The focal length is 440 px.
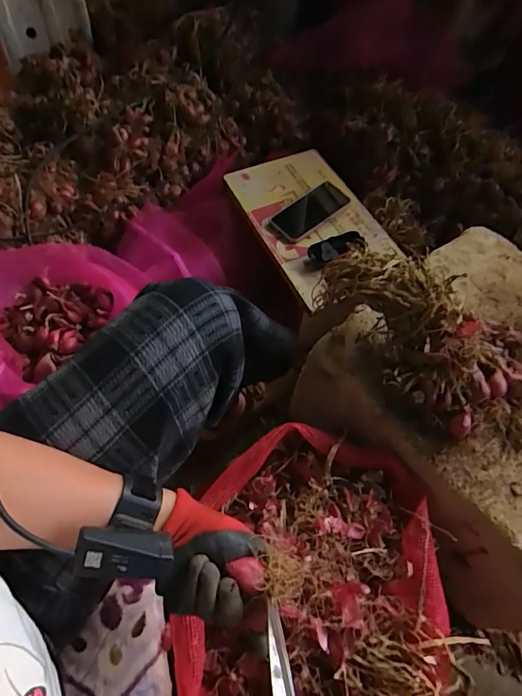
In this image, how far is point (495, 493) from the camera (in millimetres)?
524

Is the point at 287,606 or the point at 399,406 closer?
the point at 287,606

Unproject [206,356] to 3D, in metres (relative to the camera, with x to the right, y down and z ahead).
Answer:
(-0.051, 0.008, 0.409)

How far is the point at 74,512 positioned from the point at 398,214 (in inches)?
32.80

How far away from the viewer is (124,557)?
313 mm

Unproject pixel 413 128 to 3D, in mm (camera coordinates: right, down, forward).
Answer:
(337, -486, 999)

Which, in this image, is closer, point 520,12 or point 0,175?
point 0,175

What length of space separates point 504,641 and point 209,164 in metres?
1.075

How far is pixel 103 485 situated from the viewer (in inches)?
13.86

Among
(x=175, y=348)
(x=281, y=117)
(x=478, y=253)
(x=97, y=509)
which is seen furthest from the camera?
(x=281, y=117)

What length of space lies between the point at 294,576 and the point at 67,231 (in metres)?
0.801

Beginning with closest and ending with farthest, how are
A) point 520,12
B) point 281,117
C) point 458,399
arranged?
1. point 458,399
2. point 281,117
3. point 520,12

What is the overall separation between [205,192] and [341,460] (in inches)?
26.16

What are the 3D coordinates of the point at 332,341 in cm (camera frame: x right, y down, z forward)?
(10.1, -0.9, 63.3)

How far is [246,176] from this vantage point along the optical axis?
953mm

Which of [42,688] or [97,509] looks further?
[97,509]

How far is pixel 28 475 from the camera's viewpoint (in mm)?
318

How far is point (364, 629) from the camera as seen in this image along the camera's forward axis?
0.468 metres

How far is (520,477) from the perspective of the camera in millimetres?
533

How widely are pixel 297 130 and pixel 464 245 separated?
548 mm

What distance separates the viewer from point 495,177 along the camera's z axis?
0.986 m

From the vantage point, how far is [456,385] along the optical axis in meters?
0.519

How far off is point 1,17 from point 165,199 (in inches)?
29.74
